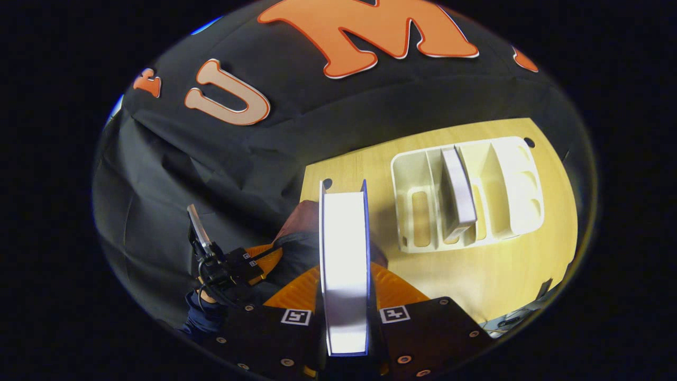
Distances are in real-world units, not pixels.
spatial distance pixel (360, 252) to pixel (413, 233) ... 39.2 centimetres
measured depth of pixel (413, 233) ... 44.6 centimetres
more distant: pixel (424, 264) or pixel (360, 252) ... Pixel (424, 264)
